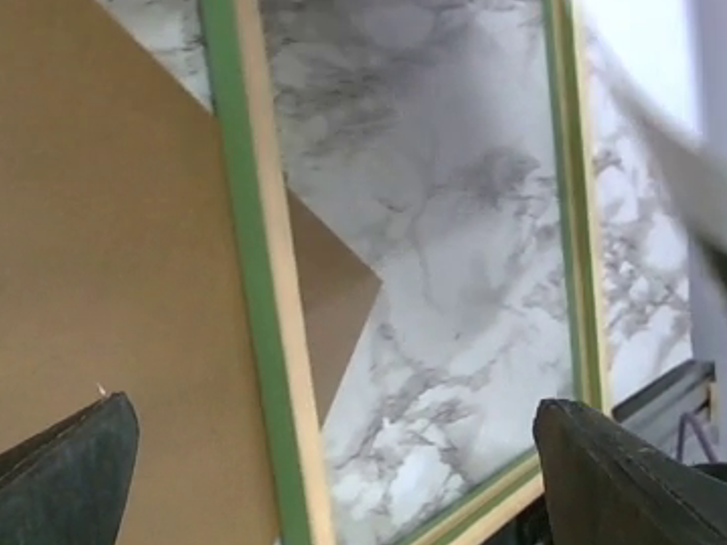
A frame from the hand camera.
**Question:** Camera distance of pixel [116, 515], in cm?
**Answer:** 14.0 cm

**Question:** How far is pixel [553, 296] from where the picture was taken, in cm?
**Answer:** 58.6 cm

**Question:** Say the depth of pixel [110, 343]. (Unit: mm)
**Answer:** 308 mm

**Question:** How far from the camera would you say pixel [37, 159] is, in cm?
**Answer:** 28.8 cm

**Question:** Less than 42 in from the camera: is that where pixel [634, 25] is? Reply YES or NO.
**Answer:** YES

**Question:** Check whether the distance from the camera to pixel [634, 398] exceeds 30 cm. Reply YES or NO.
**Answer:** YES

